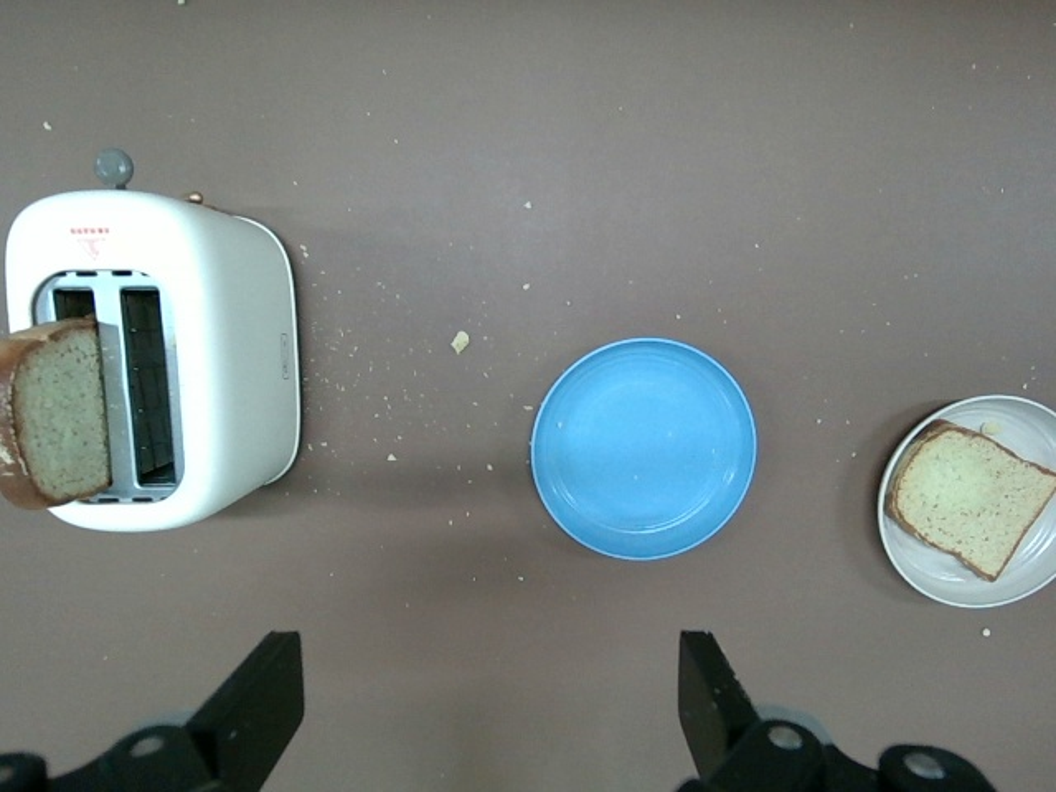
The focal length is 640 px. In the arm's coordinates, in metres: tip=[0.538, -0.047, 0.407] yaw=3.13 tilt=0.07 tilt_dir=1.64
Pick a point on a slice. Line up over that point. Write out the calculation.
Slice: at (53, 403)
Where the gripper would land: (519, 399)
Offset right in the image ~ -0.264 m
Offset up in the image ~ 0.034 m
Image right, in the arm's axes = (cos(yaw), sin(yaw)) = (cos(3.13), sin(3.13)) = (-1.000, 0.012)
Image up, in the arm's axes = (-sin(yaw), cos(yaw)) = (-0.012, -1.000)
Move = offset right * image right + offset up * image up = -0.264 * (-1.000, 0.012) + 0.034 * (-0.012, -1.000) = (0.264, -0.037) m
Goal = tip + move = (0.538, -0.047) + (0.264, -0.037) = (0.802, -0.084) m
Length of the move = sqrt(0.264**2 + (-0.037)**2) = 0.267 m
Lined up to begin with (within 0.02 m)? 0.267 >= 0.02, so no
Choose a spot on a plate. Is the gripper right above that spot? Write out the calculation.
Plate: at (644, 438)
Where the gripper would land: (519, 399)
Offset right in the image ~ 0.111 m
Offset up in the image ~ -0.037 m
Image right, in the arm's axes = (cos(yaw), sin(yaw)) = (cos(3.13), sin(3.13)) = (-1.000, 0.012)
Image up, in the arm's axes = (-sin(yaw), cos(yaw)) = (-0.012, -1.000)
Move = offset right * image right + offset up * image up = 0.111 * (-1.000, 0.012) + (-0.037) * (-0.012, -1.000) = (-0.111, 0.038) m
Goal = tip + move = (0.538, -0.047) + (-0.111, 0.038) = (0.427, -0.009) m
Length of the move = sqrt((-0.111)**2 + 0.038**2) = 0.117 m
Lined up (within 0.02 m)? 0.117 >= 0.02, so no
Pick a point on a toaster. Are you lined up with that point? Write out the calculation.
Toaster: at (185, 281)
Where the gripper would land: (519, 399)
Offset right in the image ~ -0.206 m
Offset up in the image ~ 0.104 m
Image right, in the arm's axes = (cos(yaw), sin(yaw)) = (cos(3.13), sin(3.13)) = (-1.000, 0.012)
Image up, in the arm's axes = (-sin(yaw), cos(yaw)) = (-0.012, -1.000)
Move = offset right * image right + offset up * image up = -0.206 * (-1.000, 0.012) + 0.104 * (-0.012, -1.000) = (0.205, -0.106) m
Goal = tip + move = (0.538, -0.047) + (0.205, -0.106) = (0.743, -0.153) m
Length of the move = sqrt(0.205**2 + (-0.106)**2) = 0.231 m
Lined up (within 0.02 m)? 0.231 >= 0.02, so no
